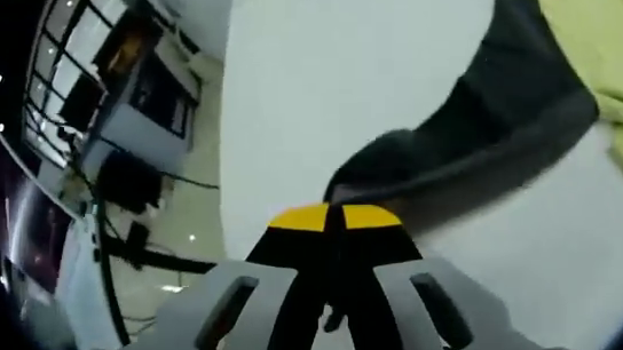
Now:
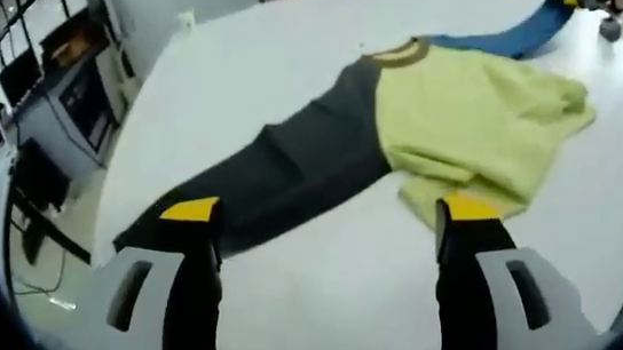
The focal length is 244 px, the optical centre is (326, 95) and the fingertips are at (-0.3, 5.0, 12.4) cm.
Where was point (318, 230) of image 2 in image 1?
[543, 196]
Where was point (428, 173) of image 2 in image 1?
out of view
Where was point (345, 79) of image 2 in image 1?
[504, 2]
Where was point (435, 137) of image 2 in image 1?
[620, 74]
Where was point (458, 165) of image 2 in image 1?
out of view
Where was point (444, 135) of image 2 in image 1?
out of view
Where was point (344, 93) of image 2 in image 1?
[511, 20]
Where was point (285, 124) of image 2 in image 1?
[470, 71]
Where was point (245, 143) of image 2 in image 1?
[440, 101]
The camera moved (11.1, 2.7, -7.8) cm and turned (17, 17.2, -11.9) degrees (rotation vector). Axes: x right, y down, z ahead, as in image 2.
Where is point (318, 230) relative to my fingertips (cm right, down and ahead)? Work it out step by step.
Match in image 1: (543, 196)
Lens distortion: too large to triangulate
Depth ~ 18.5 cm
Right of the camera ~ -0.6 cm
Down from the camera ~ 11.5 cm
From the fingertips = (right, down, depth) - fingertips = (-0.6, 11.5, 18.5) - (-0.3, 5.0, 12.4) = (-0.3, 6.5, 6.1) cm
Would the fingertips close on that exact spot? no
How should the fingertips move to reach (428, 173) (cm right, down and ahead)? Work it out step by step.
Match in image 1: out of view, so can't triangulate
Depth ~ 20.1 cm
Right of the camera ~ 9.4 cm
Down from the camera ~ 7.1 cm
From the fingertips = (right, down, depth) - fingertips = (9.4, 7.1, 20.1) - (-0.3, 5.0, 12.4) = (9.7, 2.1, 7.7) cm
Would the fingertips close on that exact spot? no
